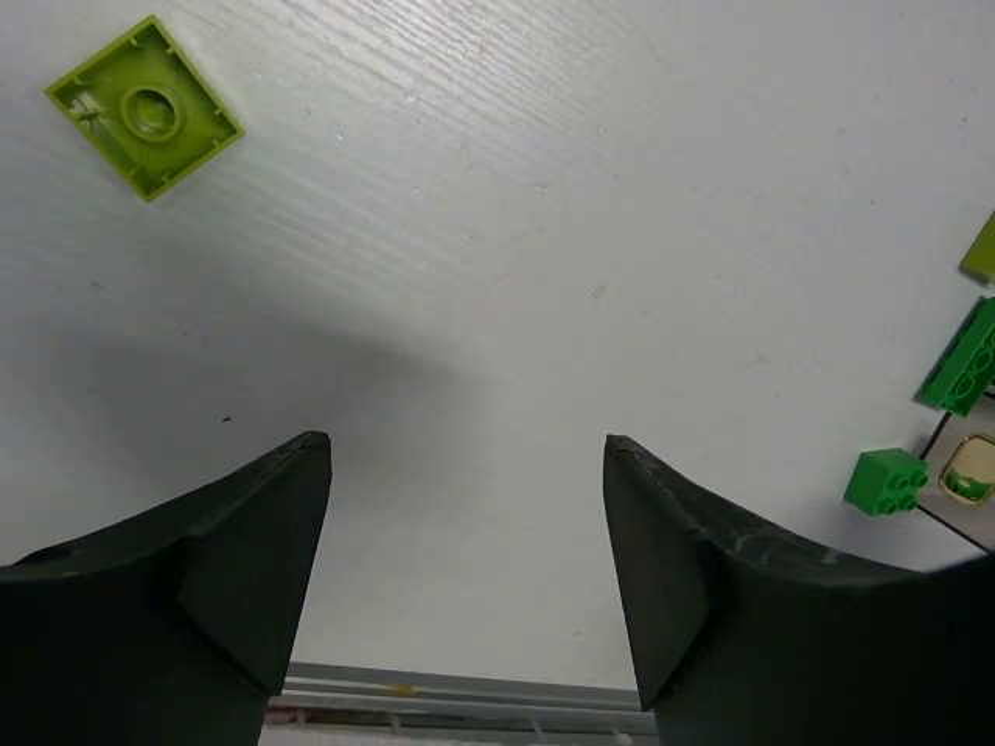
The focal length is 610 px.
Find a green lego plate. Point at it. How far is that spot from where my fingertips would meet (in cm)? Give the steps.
Where the fingertips would meet: pixel (463, 447), depth ≈ 14.9 cm
Green lego plate: pixel (140, 100), depth ≈ 15.3 cm
Ahead = object depth - fingertip depth = 15.3 - 14.9 = 0.4 cm
Right of the fingertips ≈ -8.2 cm
Down from the fingertips ≈ -8.7 cm
Straight-line distance = √(ahead² + right² + down²) = √(0.4² + (-8.2)² + (-8.7)²) = 12.0 cm
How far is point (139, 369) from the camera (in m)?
0.195
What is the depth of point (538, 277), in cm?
22.9
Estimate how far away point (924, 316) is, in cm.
31.5
